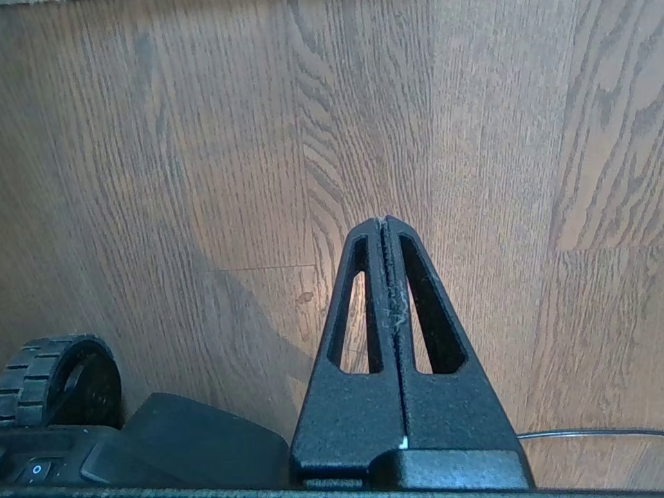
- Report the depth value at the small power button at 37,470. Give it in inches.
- Roughly 13.3 in from the viewpoint.
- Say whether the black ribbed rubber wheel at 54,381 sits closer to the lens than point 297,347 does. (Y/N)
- Y.
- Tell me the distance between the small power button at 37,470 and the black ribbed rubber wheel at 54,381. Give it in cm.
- About 11.8 cm, straight-line.
